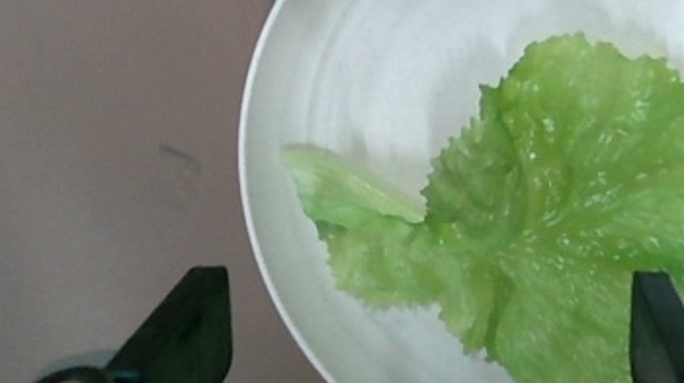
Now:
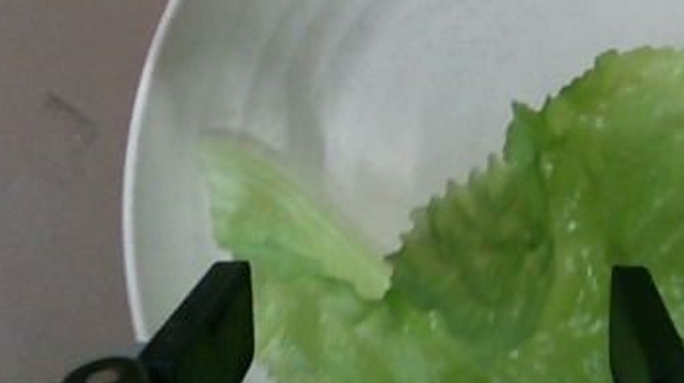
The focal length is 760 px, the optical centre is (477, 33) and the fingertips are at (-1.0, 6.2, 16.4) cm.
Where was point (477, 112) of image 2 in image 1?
[459, 96]
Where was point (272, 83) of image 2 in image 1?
[322, 105]
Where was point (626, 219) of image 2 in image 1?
[562, 143]
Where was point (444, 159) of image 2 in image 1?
[444, 130]
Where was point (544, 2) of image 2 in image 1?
[489, 19]
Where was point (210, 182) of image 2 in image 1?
[294, 178]
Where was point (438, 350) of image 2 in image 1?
[464, 253]
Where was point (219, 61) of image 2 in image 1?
[286, 98]
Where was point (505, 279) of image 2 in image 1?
[494, 192]
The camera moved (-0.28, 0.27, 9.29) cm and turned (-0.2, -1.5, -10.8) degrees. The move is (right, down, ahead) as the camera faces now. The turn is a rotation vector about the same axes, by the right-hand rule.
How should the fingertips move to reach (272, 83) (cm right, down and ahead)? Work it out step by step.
Match in image 1: (322, 105)
Lens distortion: small
With the camera's turn undone = (322, 105) rotated by (0.2, 1.5, 10.8) degrees = (332, 74)
Disparity in x = 332 - 272 = 60 px
Pixels from centre = 332 - 477 = -145 px
Depth = (focal length * move right - pixels from centre * move ahead) / disparity = (760 * (-0.28) - (-145) * 9.29) / 60 = (-212.8 - (-1347.05)) / 60 = 1134.25 / 60 = 18.9 cm
Right of the camera = (x - centre x) * depth / focal length = (272 - 477) * 18.9 / 760 = -5.1 cm
Down from the camera = (y - centre y) * depth / focal length = (83 - 33) * 18.9 / 760 = 1.2 cm
From the fingertips = (right, down, depth) - fingertips = (-5.1, 1.2, 18.9) - (-1.0, 6.2, 16.4) = (-4.1, -5.0, 2.5) cm
If I closed now, would that point be between the fingertips? no
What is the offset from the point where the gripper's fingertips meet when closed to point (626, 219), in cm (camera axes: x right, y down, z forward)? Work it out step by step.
Match in image 1: (562, 143)
Lens distortion: small
With the camera's turn undone = (562, 143) rotated by (0.2, 1.5, 10.8) degrees = (560, 157)
Disparity in x = 560 - 626 = -66 px
Pixels from centre = 560 - 477 = 83 px
Depth = (focal length * move right - pixels from centre * move ahead) / disparity = (760 * (-0.28) - 83 * 9.29) / (-66) = (-212.8 - 771.07) / (-66) = -983.87 / (-66) = 14.9 cm
Right of the camera = (x - centre x) * depth / focal length = (626 - 477) * 14.9 / 760 = 2.9 cm
Down from the camera = (y - centre y) * depth / focal length = (219 - 33) * 14.9 / 760 = 3.6 cm
From the fingertips = (right, down, depth) - fingertips = (2.9, 3.6, 14.9) - (-1.0, 6.2, 16.4) = (3.9, -2.6, -1.5) cm
If I closed now, would that point be between the fingertips? no
